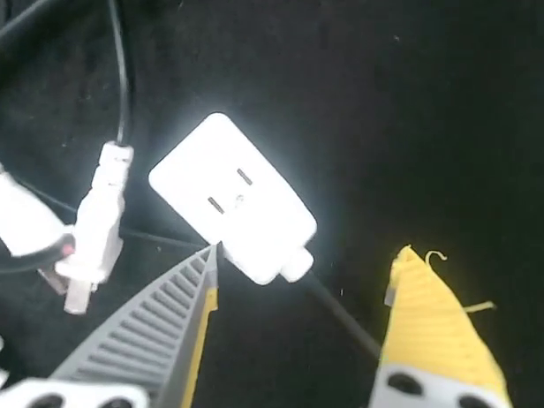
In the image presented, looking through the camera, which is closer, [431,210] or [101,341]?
[101,341]

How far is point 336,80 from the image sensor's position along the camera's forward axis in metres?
0.127

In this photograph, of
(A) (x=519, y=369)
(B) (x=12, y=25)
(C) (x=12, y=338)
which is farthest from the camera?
(A) (x=519, y=369)

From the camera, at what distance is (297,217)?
4.86 inches

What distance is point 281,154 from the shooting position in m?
0.131

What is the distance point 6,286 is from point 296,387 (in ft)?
0.352

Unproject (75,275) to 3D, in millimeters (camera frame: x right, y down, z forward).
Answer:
(-57, 21, 117)

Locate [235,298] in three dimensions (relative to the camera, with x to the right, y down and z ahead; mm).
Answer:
(-13, 33, 141)

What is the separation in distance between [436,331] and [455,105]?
7.7 centimetres

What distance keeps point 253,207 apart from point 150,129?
0.041 metres

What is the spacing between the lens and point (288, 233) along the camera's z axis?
12.4cm

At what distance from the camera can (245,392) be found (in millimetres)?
152

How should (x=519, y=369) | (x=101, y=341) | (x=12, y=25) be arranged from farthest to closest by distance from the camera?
(x=519, y=369) → (x=12, y=25) → (x=101, y=341)

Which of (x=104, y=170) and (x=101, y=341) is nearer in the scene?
(x=101, y=341)

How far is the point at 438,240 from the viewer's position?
0.471 ft

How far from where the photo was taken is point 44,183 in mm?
126

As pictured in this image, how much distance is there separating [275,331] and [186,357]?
0.195ft

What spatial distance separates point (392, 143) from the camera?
13.4cm

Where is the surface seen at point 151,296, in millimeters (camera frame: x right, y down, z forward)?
(-30, 23, 101)

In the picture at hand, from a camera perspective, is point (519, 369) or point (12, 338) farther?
point (519, 369)

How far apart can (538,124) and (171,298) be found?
13.2cm

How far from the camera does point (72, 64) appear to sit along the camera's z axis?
0.389 feet

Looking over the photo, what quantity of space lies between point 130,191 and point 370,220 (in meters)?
0.081
